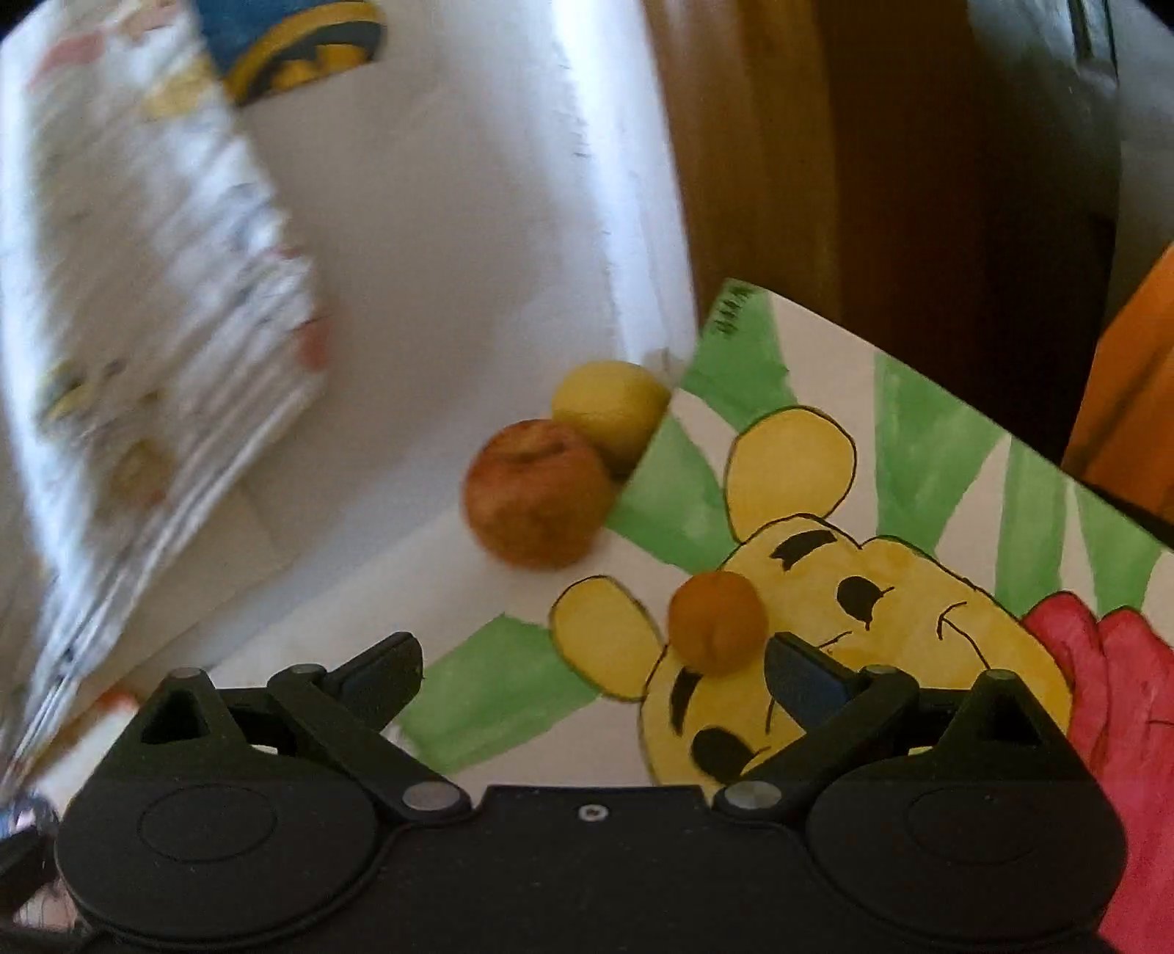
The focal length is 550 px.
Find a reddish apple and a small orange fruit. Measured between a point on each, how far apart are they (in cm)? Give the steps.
Reddish apple: at (539, 493), depth ~ 22.8 cm
Small orange fruit: at (715, 623), depth ~ 18.9 cm
Gap across the image ~ 8.1 cm
Depth gap = 22.8 - 18.9 = 3.9 cm
Distance = sqrt(gap across the image**2 + depth gap**2) = sqrt(8.1**2 + 3.9**2) = 9.0 cm
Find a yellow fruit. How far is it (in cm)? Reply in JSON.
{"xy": [613, 408], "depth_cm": 25.6}
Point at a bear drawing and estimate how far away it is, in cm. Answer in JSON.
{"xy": [917, 587], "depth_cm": 18.7}
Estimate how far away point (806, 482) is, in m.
0.22
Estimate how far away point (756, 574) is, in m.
0.22
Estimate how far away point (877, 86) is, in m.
0.15
